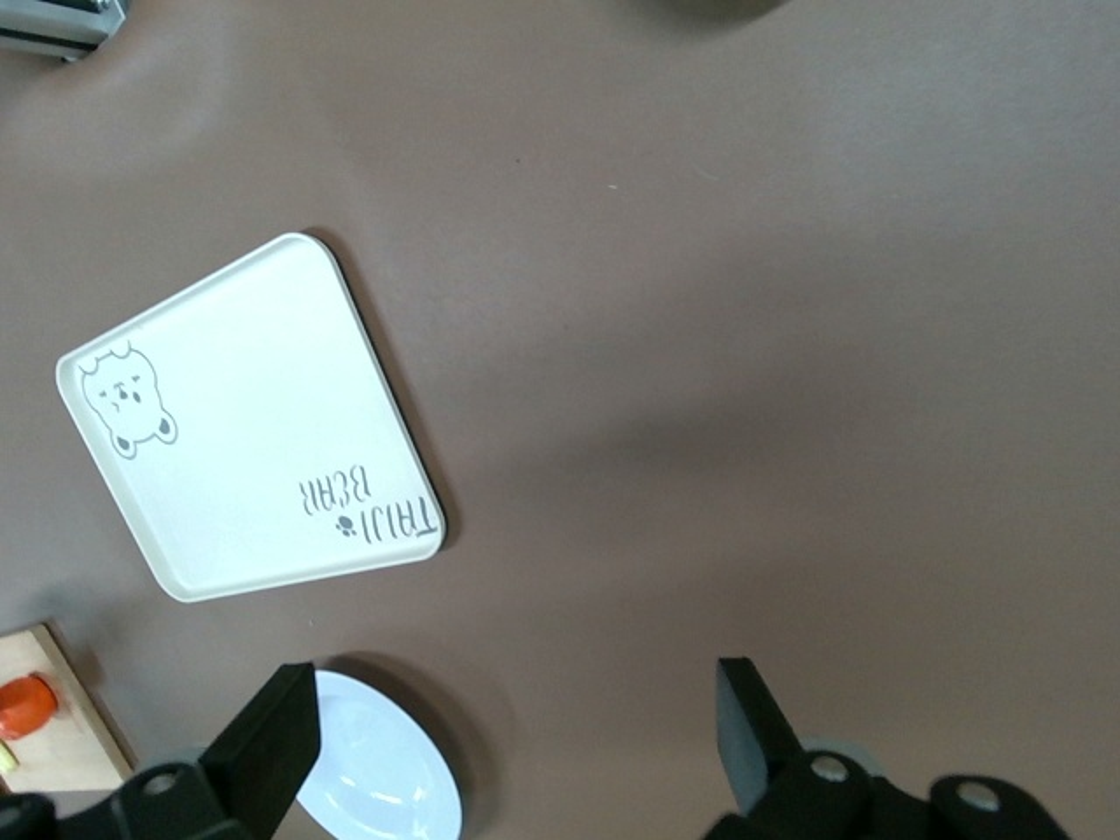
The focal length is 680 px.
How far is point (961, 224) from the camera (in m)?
0.333
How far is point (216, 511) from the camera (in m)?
0.631
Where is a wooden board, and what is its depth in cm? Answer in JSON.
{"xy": [72, 753], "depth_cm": 90.3}
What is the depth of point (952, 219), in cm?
33.4
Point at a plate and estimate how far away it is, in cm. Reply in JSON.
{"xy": [235, 412], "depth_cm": 57.7}
